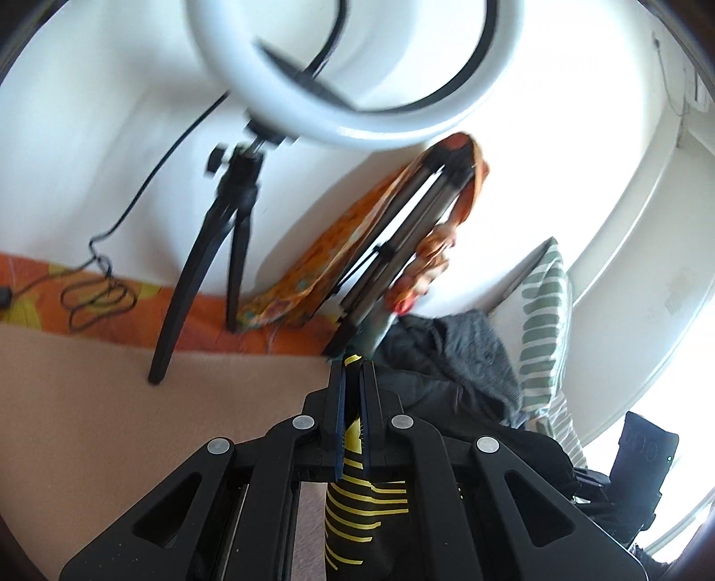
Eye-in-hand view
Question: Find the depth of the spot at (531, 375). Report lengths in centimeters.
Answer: 61.8 centimeters

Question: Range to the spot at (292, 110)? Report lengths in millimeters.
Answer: 138 millimeters

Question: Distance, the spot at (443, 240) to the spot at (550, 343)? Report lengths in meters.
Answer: 0.570 meters

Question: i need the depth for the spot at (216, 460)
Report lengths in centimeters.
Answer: 6.0 centimeters

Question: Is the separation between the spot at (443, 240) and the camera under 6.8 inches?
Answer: no

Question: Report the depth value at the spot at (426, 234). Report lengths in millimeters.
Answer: 281 millimeters

